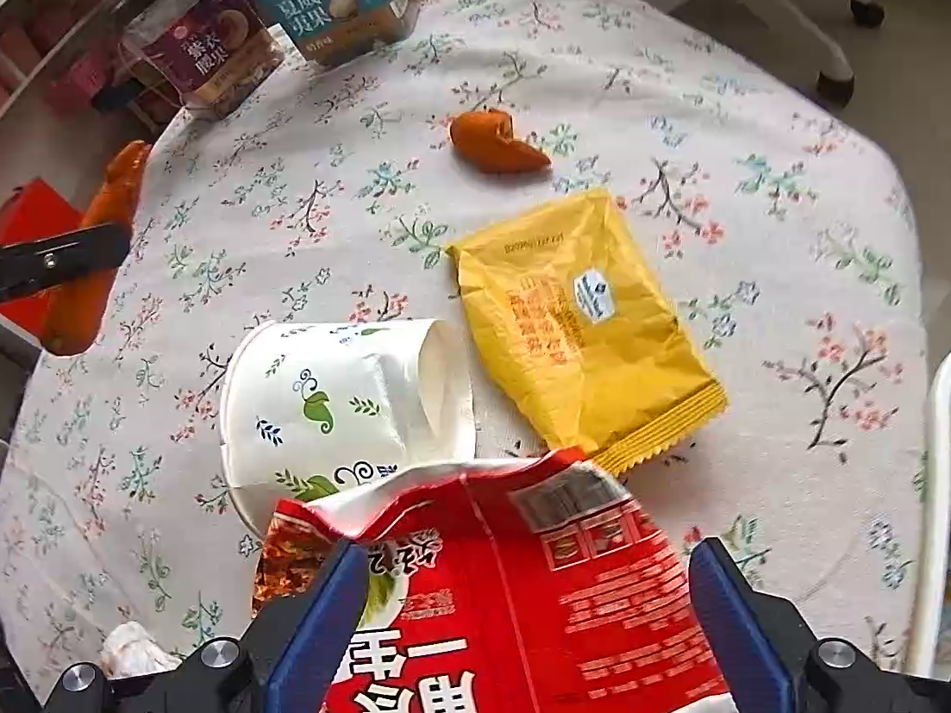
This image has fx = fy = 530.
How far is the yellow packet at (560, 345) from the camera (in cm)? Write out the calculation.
Real span ≈ 6.9 cm
Edges: (494, 385), (659, 287)
Apparent span = √((659 - 494)² + (385 - 287)²) = 192 px
Depth = focal length × real span / apparent span = 530 × 6.9 / 192 = 19.0 cm
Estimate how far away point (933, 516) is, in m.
0.14
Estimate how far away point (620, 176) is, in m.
0.23
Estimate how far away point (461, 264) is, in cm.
20.8
